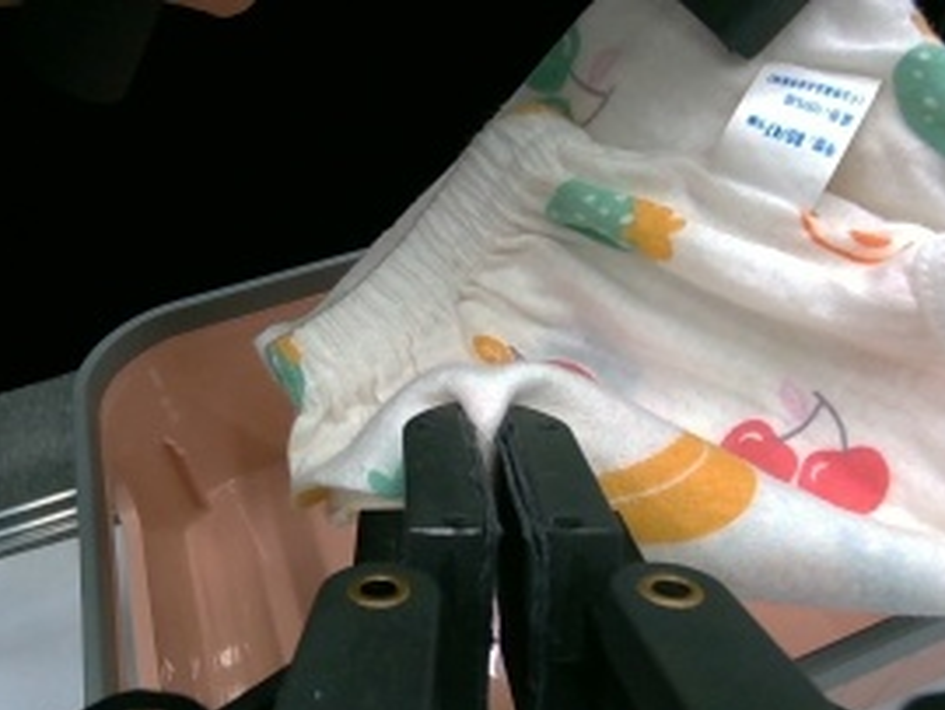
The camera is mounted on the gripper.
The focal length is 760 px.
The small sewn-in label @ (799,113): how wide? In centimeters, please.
About 2.3 cm
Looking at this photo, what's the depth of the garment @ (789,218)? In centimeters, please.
About 13.6 cm
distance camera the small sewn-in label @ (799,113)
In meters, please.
About 0.146 m
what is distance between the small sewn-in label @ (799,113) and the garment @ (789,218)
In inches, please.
About 1.0 in
